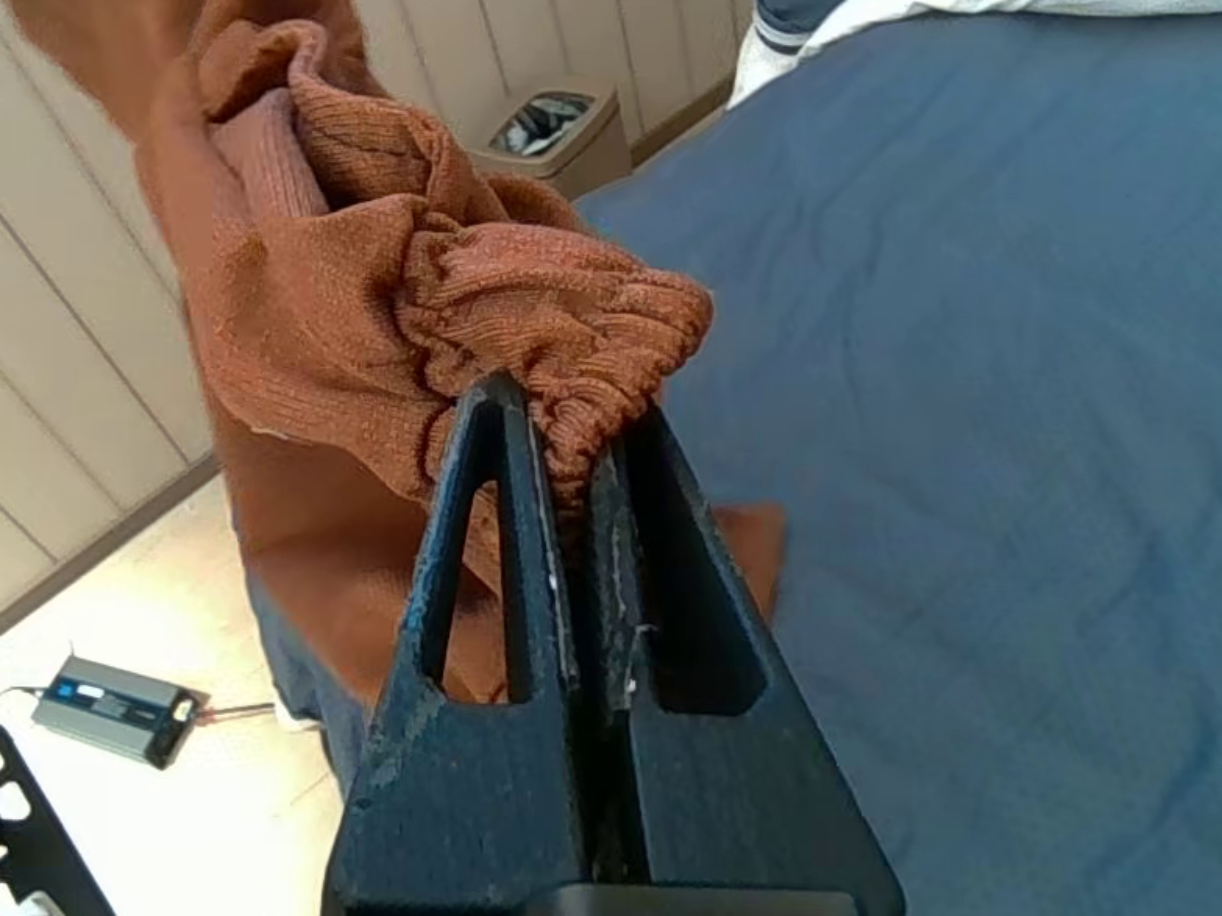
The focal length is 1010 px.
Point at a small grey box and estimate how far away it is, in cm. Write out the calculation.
Position in the image: (114, 709)
Edges: (99, 748), (126, 671)
Apparent size = sqrt((126 - 99)**2 + (748 - 671)**2) = 82 px
Physical size ~ 10.9 cm
Depth = focal length * physical size / apparent size = 1010 * 10.9 / 82 = 134.3 cm
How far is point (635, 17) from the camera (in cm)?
136.4
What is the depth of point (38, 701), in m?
1.438
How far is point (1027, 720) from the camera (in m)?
0.494
